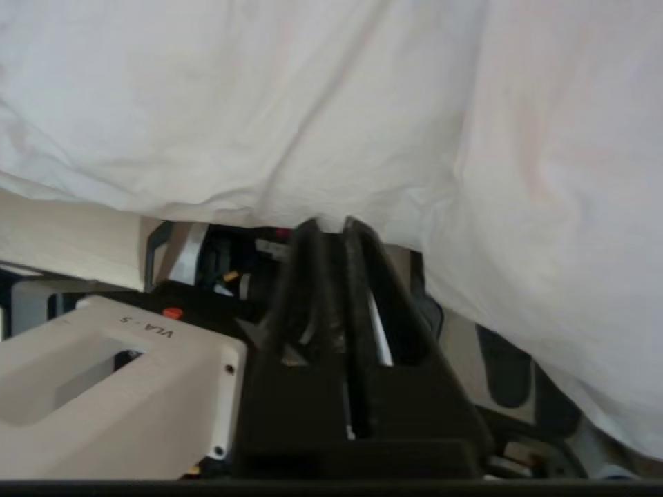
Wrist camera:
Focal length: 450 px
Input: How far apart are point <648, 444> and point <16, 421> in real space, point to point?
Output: 53.3 cm
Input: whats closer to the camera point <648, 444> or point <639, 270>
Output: Point <639, 270>
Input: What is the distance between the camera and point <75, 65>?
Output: 36.9 cm
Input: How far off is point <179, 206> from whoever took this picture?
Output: 42.7 cm
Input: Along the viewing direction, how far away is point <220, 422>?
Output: 43.1 cm
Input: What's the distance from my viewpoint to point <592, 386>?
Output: 34.9 cm
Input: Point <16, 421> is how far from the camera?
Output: 31.7 cm
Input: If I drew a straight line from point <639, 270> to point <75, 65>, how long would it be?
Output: 44.2 cm
